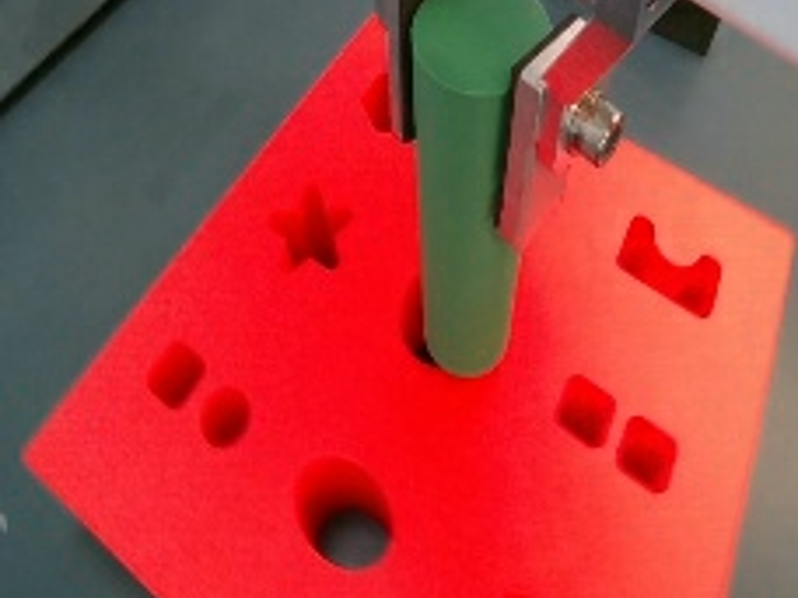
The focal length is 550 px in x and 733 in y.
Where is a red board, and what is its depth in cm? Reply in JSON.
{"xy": [579, 501], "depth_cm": 19.2}
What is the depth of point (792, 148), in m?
0.338
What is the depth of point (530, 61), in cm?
11.1
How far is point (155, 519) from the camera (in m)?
0.186
